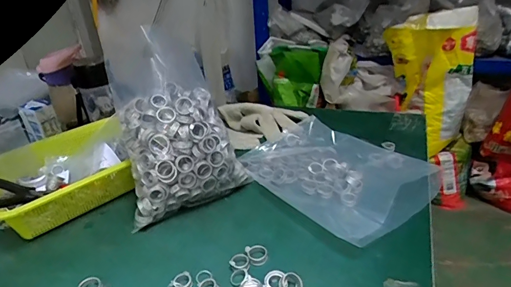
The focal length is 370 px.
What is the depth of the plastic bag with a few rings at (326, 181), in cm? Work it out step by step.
Edges: (255, 148), (418, 212)
Physical span ≈ 28.6 cm
Apparent span = √((418 - 255)² + (212 - 148)²) = 175 px
Depth = focal length · physical span / apparent span = 370 · 28.6 / 175 = 60.5 cm
